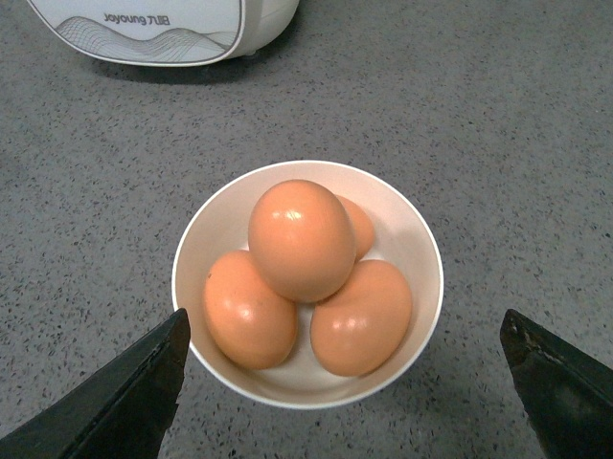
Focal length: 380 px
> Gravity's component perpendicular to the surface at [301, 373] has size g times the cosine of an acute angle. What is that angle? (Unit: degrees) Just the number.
13
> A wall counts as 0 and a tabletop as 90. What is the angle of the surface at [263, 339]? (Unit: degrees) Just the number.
48
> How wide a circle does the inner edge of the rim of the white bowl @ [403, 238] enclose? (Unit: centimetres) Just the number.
11.0
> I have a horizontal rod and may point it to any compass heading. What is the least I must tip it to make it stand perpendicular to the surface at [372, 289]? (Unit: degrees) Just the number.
83
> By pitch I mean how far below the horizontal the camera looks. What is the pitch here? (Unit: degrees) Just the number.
58
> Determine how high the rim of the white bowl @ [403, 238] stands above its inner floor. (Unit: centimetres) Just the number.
3.9
